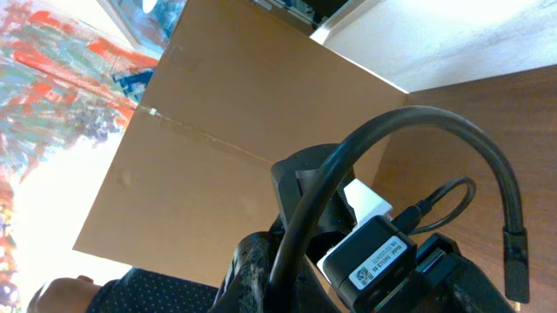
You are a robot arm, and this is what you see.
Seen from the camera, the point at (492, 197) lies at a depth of 58.2 centimetres.
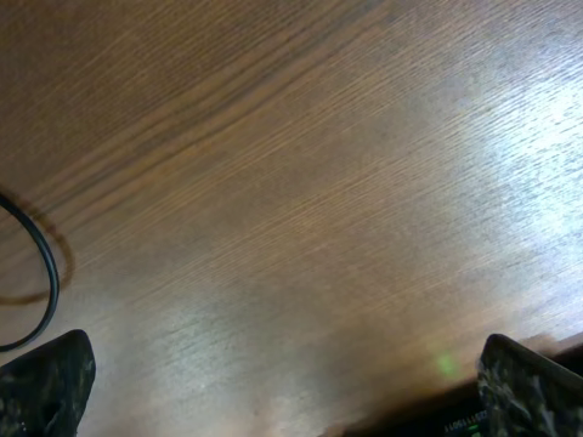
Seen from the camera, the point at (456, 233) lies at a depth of 27.2 centimetres.
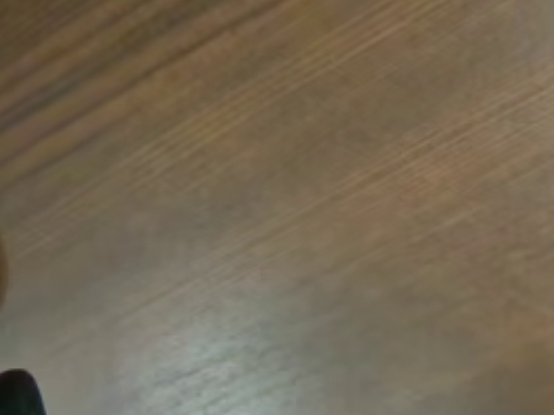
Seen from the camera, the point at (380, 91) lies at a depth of 24.2 centimetres.
